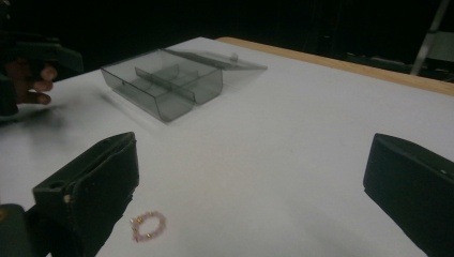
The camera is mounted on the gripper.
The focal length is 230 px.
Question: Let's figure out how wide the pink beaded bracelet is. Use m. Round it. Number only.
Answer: 0.03

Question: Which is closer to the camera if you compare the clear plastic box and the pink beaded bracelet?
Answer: pink beaded bracelet

